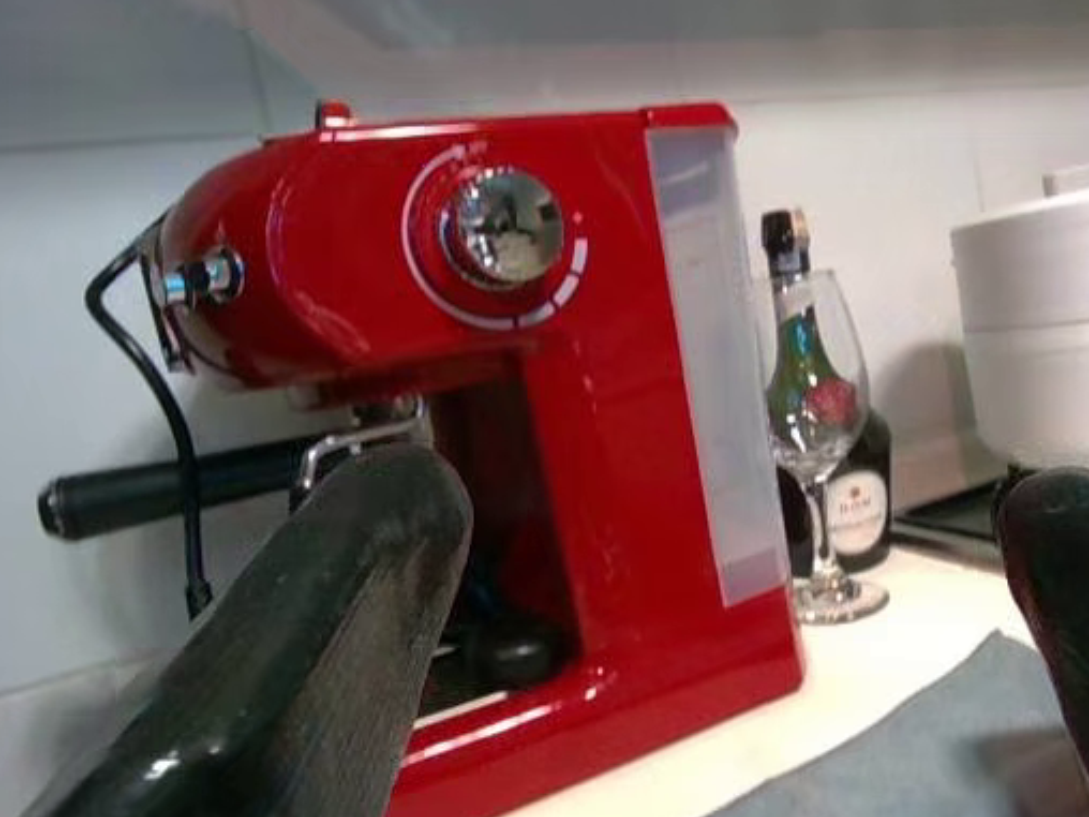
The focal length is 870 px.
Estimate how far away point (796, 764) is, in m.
0.36
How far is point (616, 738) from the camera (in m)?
0.38
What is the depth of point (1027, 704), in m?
0.36
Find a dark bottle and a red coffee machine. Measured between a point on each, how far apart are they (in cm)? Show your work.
Dark bottle: pixel (858, 487), depth ≈ 57.1 cm
Red coffee machine: pixel (519, 290), depth ≈ 35.7 cm
Gap across the image ≈ 21.0 cm
Depth gap = 57.1 − 35.7 = 21.4 cm
Total distance = √(gap across the image² + depth gap²) = √(21.0² + 21.4²) = 30.0 cm
